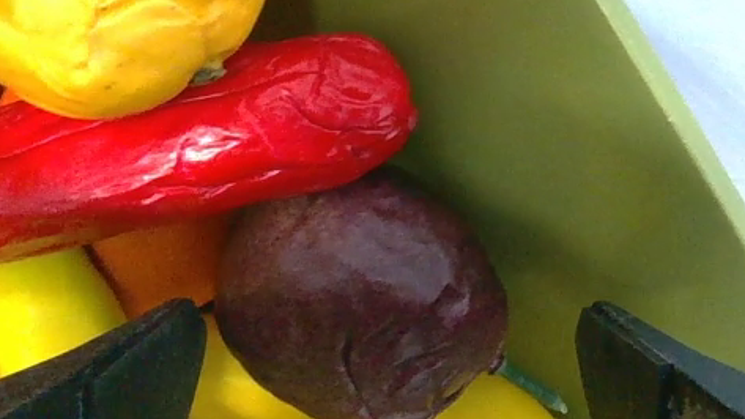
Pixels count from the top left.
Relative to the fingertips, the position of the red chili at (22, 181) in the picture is higher.
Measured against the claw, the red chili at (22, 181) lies left.
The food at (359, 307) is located 1.6 cm from the end effector's fingertips.
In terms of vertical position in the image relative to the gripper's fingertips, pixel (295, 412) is further down.
